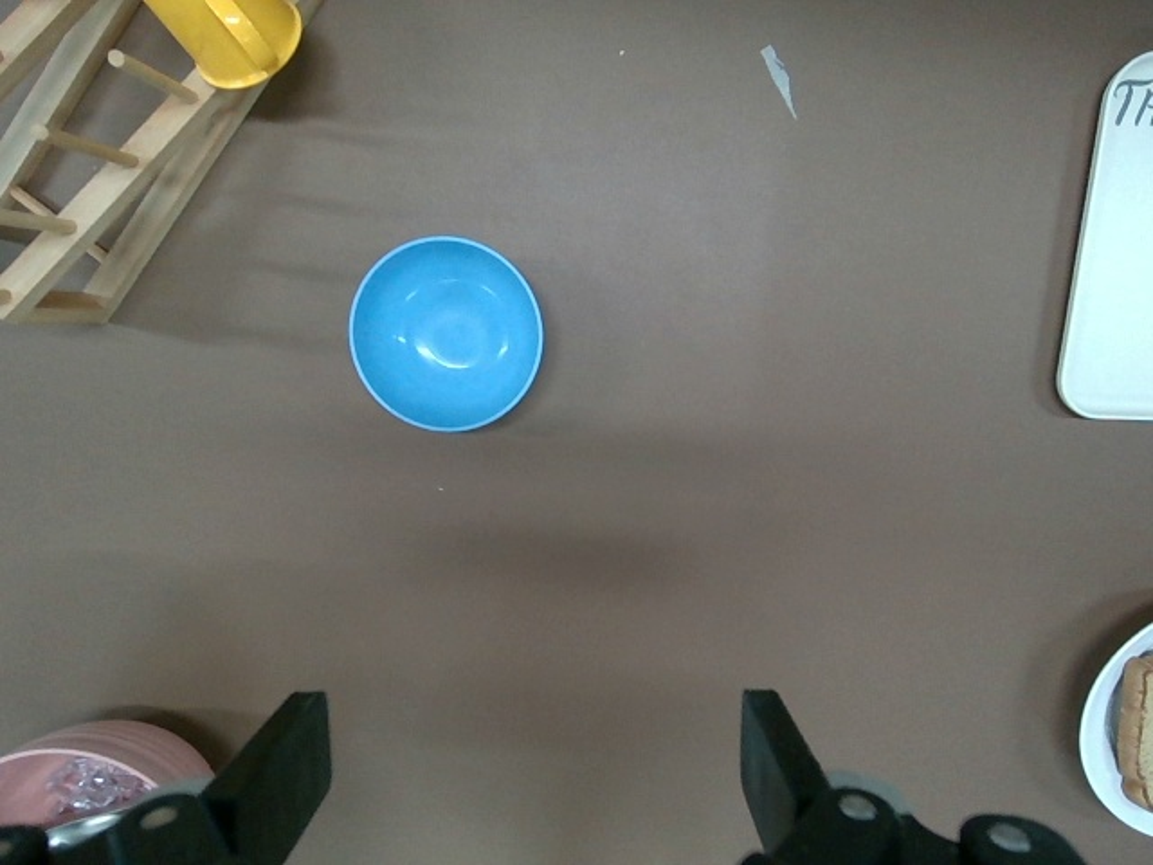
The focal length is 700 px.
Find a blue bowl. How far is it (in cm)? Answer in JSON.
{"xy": [445, 334], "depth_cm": 52.2}
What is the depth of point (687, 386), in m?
0.54
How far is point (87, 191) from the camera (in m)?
0.46
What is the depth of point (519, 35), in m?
0.49
